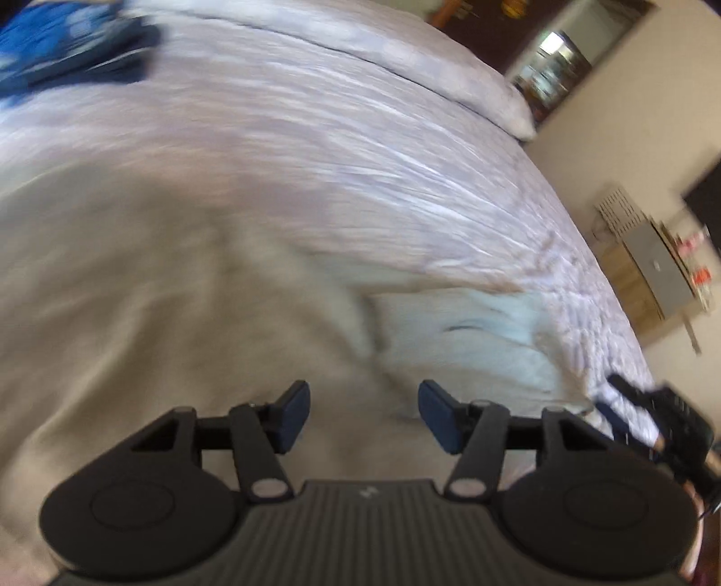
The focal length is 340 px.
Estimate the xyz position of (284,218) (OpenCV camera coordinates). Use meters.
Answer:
(-0.066, -0.072, 0.251)

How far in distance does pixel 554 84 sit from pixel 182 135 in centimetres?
322.3

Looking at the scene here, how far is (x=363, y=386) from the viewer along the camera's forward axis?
0.664 ft

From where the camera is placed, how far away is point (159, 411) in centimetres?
13.5

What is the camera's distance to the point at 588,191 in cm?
151.0

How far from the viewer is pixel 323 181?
0.996 feet

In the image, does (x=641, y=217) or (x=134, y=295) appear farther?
(x=641, y=217)

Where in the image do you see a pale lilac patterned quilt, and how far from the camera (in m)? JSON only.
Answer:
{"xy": [343, 149], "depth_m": 0.357}

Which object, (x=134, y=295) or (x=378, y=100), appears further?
(x=378, y=100)

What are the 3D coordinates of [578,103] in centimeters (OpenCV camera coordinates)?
(132.4, -130.9, 151.5)

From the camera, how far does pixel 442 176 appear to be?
0.456m

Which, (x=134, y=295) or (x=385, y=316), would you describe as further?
(x=385, y=316)

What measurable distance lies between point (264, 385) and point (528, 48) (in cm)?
300.3

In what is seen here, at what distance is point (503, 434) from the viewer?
0.258ft

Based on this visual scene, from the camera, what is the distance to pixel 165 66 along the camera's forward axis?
285mm

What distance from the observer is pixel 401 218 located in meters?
0.337

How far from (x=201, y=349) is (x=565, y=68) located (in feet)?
11.175

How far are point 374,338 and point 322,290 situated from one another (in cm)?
4.8
